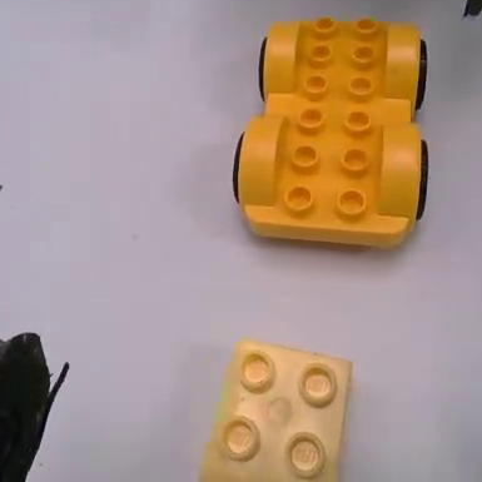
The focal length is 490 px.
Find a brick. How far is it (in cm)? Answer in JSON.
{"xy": [279, 416], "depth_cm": 12.2}
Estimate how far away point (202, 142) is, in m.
0.197
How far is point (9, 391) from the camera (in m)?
0.082
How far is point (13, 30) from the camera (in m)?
0.248
